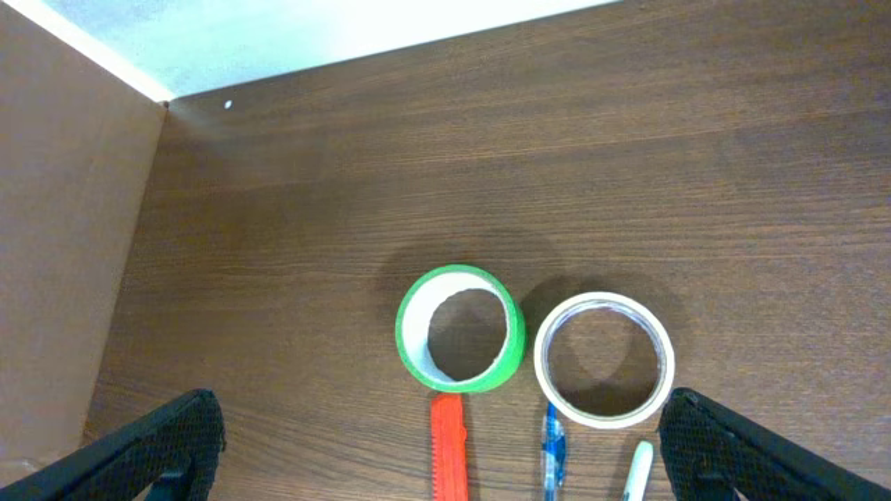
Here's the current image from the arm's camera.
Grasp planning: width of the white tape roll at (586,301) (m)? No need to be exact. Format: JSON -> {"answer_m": 0.09}
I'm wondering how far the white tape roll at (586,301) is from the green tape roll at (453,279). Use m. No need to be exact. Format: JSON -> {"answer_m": 0.10}
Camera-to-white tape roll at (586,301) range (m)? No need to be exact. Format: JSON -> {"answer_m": 0.33}
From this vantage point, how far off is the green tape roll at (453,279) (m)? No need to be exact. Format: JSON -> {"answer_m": 0.35}
